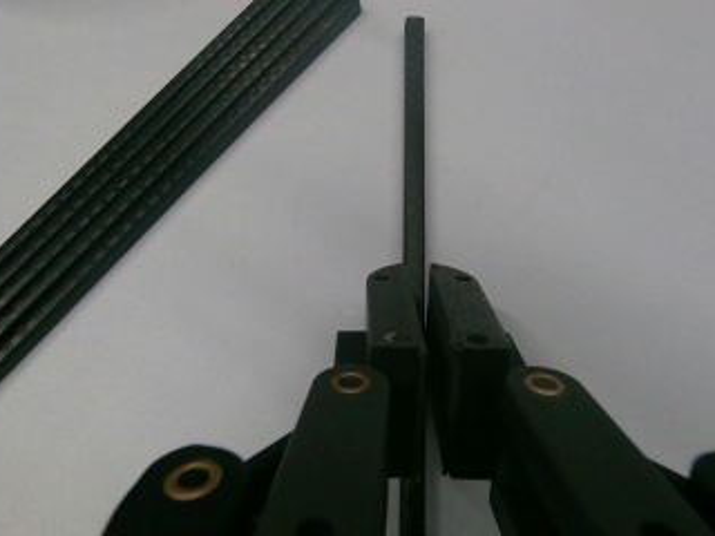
What's the distance to pixel 253,83 from the camera position?
[a] 10 centimeters [b] 15 centimeters
Answer: b
What's the camera depth reading for pixel 106,119?
[a] 24 centimeters [b] 15 centimeters
Answer: b
Find the distance between pixel 226,72 and the camera.
[a] 24 centimeters [b] 10 centimeters [c] 6 centimeters [d] 15 centimeters
Answer: d
Of the two, pixel 622,496 and pixel 477,447, which is closest to the camera?
[a] pixel 622,496 [b] pixel 477,447
Answer: a
What depth does the camera see pixel 108,490 at?
[a] 11 centimeters [b] 17 centimeters [c] 28 centimeters
Answer: a
How far do you reckon pixel 253,83 is from pixel 477,447?
[a] 9 centimeters [b] 18 centimeters [c] 6 centimeters [d] 12 centimeters
Answer: d
distance from pixel 622,496 to pixel 81,476?
[a] 18 centimeters [b] 11 centimeters
Answer: b
